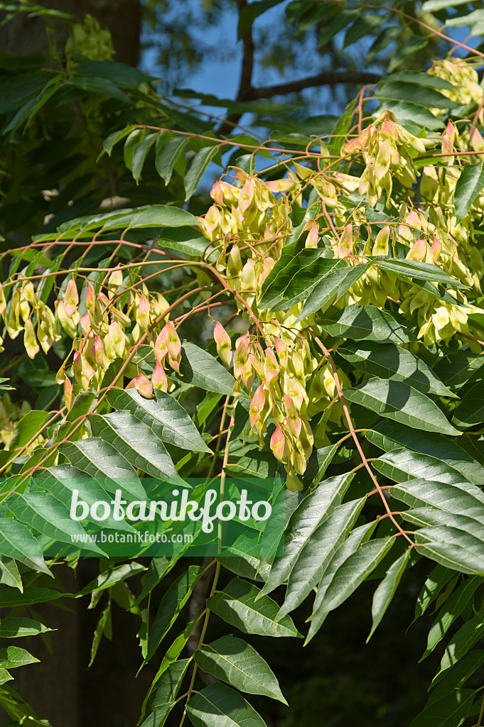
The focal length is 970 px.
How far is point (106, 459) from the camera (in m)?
0.72
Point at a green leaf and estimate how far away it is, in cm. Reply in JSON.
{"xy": [307, 526], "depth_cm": 69.7}
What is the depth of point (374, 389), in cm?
74.0
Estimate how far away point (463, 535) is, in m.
0.64
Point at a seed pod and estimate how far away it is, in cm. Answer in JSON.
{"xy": [46, 327], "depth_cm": 87.6}
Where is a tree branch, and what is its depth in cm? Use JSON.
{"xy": [289, 86], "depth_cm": 175.9}
